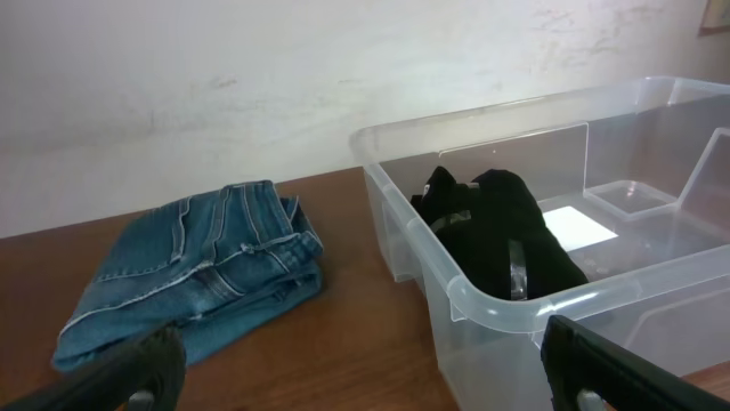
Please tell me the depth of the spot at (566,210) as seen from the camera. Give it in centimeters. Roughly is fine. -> 44 centimeters.
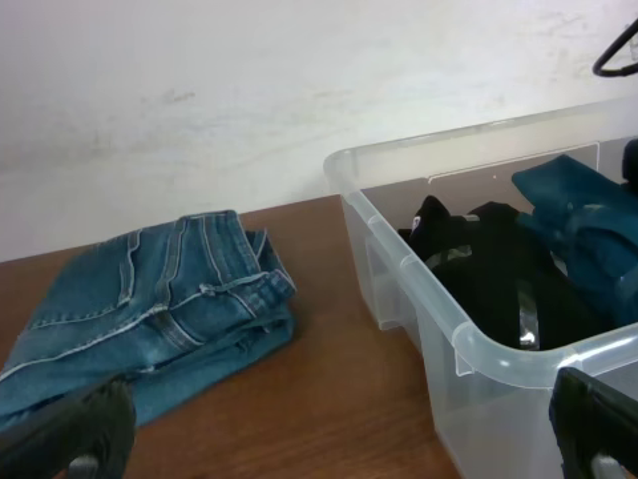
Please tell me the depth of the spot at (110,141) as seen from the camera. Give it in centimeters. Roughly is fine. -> 57 centimeters.
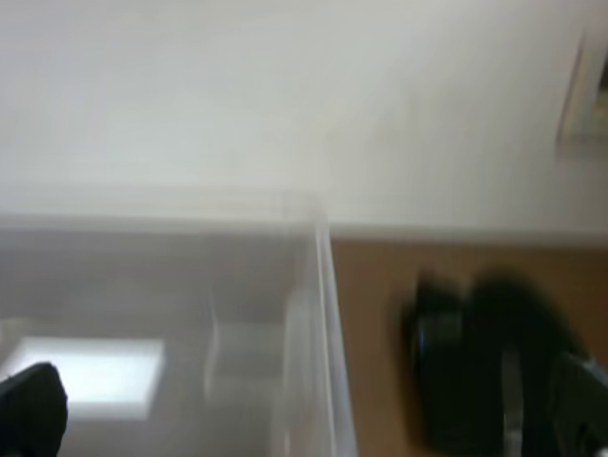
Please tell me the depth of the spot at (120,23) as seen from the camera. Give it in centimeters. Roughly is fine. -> 54 centimeters.
